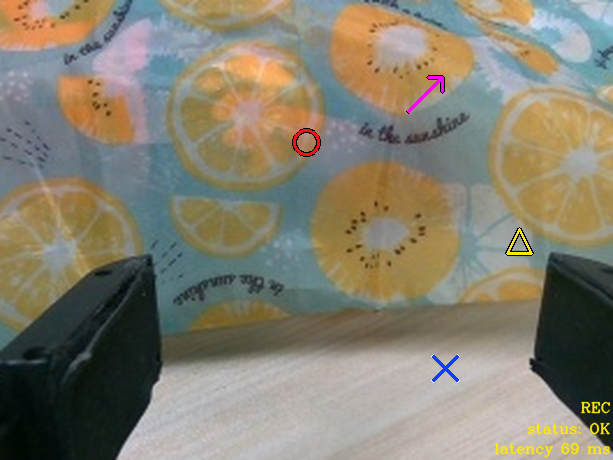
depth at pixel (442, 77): 17 cm
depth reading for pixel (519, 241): 17 cm
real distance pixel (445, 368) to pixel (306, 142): 9 cm
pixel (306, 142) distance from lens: 17 cm
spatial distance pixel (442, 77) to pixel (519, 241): 6 cm
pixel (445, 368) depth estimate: 17 cm
